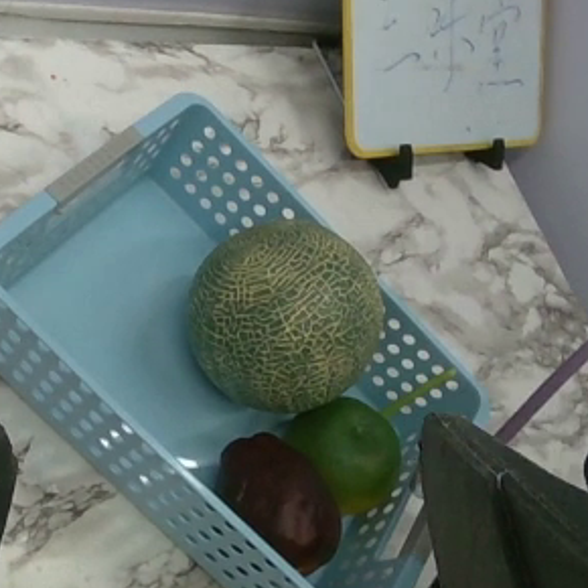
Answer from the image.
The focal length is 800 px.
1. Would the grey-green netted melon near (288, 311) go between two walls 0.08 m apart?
No
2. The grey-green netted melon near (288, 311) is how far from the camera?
Roughly 0.440 m from the viewpoint.
